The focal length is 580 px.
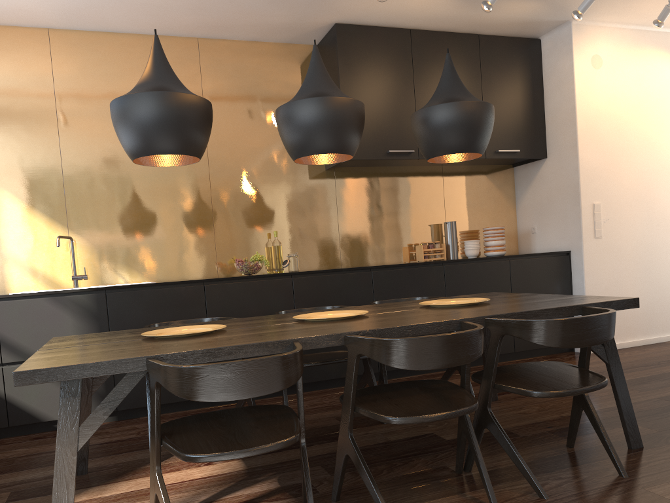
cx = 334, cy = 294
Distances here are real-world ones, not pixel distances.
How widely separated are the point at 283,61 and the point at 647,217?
11.3ft

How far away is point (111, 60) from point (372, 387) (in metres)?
3.46

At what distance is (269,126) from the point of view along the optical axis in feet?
15.8

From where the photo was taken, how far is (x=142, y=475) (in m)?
2.73

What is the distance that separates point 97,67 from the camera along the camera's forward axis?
4.34m

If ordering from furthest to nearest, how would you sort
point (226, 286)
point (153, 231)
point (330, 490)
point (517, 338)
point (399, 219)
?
point (399, 219) > point (517, 338) > point (153, 231) > point (226, 286) > point (330, 490)

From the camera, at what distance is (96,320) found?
373cm

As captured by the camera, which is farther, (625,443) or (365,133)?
(365,133)

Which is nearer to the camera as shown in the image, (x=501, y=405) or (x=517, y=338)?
(x=501, y=405)

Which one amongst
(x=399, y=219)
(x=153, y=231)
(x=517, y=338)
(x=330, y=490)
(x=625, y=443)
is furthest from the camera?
(x=399, y=219)

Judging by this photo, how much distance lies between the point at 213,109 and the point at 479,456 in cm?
356

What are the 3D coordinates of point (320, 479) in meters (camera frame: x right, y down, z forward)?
(-0.06, 0.80, 2.52)

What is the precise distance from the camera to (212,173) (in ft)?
15.3

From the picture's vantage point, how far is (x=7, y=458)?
316 cm

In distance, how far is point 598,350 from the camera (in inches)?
102

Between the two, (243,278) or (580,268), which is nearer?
(243,278)

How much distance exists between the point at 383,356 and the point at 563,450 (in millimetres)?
1245

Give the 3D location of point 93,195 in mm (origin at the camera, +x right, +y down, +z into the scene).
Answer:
(-1817, -748, 4350)

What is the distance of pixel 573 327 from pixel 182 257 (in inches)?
128

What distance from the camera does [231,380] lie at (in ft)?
5.53

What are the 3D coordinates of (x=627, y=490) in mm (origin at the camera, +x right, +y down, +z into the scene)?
(1103, 735, 2180)

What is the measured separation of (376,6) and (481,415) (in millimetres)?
3236

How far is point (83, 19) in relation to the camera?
4.12 meters
